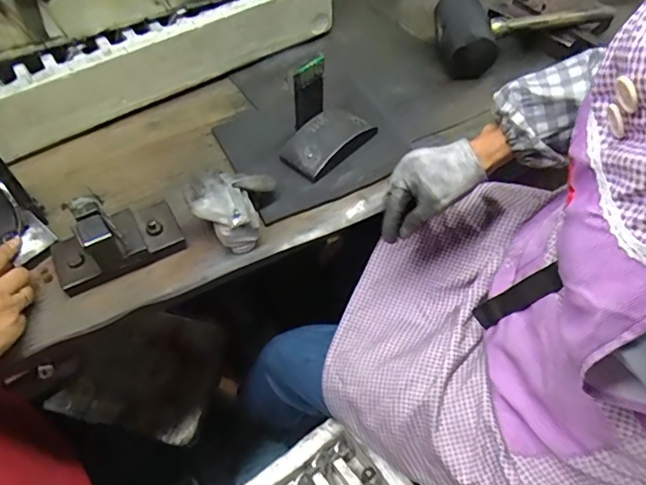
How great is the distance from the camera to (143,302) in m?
0.535

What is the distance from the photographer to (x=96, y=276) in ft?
1.760

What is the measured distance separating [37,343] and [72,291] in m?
0.058

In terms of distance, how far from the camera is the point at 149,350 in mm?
919

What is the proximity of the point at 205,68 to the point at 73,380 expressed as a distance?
0.563 metres

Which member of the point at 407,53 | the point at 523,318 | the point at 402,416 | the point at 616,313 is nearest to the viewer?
the point at 616,313

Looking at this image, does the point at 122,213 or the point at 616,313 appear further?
the point at 122,213

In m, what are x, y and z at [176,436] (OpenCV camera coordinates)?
(-0.242, 0.318, 0.845)

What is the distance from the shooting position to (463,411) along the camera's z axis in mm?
531

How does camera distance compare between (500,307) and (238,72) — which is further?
(238,72)

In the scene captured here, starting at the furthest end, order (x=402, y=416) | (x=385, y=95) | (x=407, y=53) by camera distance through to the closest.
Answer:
(x=407, y=53), (x=385, y=95), (x=402, y=416)

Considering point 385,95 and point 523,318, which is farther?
point 385,95

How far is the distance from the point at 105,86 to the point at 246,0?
0.721 ft

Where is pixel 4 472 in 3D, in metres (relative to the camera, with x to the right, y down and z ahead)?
(-0.323, 0.233, 0.521)

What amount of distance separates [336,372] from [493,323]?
0.202 metres

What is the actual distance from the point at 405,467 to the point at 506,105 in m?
0.404

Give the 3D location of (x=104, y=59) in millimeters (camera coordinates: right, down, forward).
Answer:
(-272, -227, 640)

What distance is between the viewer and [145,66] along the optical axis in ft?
2.192

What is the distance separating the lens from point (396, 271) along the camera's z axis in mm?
672

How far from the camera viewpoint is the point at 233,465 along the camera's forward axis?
1202 mm

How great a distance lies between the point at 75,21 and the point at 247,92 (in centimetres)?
23.0

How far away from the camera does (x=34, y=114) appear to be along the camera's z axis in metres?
0.623

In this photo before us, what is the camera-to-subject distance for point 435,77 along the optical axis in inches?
32.05
